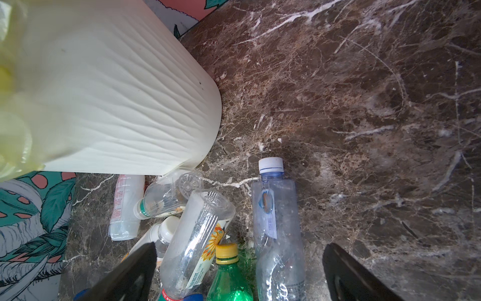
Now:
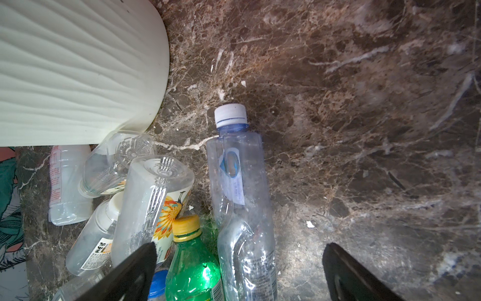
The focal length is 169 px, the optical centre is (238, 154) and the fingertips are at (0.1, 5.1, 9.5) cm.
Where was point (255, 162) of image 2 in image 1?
[287, 203]
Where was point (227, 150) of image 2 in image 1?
[264, 190]
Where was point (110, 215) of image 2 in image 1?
[161, 235]
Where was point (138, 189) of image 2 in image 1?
[196, 215]
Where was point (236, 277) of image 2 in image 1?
[273, 299]
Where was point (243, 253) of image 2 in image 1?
[280, 277]
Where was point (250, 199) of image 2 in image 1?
[282, 234]
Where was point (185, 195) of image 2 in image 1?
[228, 224]
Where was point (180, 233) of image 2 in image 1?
[223, 256]
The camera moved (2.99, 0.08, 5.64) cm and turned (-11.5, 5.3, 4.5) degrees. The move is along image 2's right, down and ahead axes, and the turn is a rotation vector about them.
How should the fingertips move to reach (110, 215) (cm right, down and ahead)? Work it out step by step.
Same point in image 1: (161, 235)
Lens distortion: small
Without the rotation = (161, 235) rotated by (11.5, -5.3, -4.5) degrees = (153, 205)
Shift in x = 153 - 110 = 43 px
Pixels from centre = 153 - 238 = -85 px
Depth = (focal length * move right - pixels from centre * move ahead) / shift = (169 * 2.99 - (-85) * 5.64) / 43 = (505.31 - (-479.4)) / 43 = 984.71 / 43 = 22.9 cm
Right of the camera: about -17.4 cm
Down from the camera: about 7.6 cm
Offset = (right, down, depth) - fingertips = (-17.4, 7.6, 22.9) - (0.1, 5.1, 9.5) = (-17.5, 2.5, 13.4) cm
Between the fingers? no
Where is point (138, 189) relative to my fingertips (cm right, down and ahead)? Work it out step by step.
Same point in image 1: (196, 215)
Lens distortion: small
Without the rotation = (196, 215) rotated by (11.5, -5.3, -4.5) degrees = (185, 183)
Shift in x = 185 - 138 = 47 px
Pixels from centre = 185 - 238 = -53 px
Depth = (focal length * move right - pixels from centre * move ahead) / shift = (169 * 2.99 - (-53) * 5.64) / 47 = (505.31 - (-298.92)) / 47 = 804.23 / 47 = 17.1 cm
Right of the camera: about -10.1 cm
Down from the camera: about 3.3 cm
Offset = (right, down, depth) - fingertips = (-10.1, 3.3, 17.1) - (0.1, 5.1, 9.5) = (-10.2, -1.8, 7.6) cm
Between the fingers? no
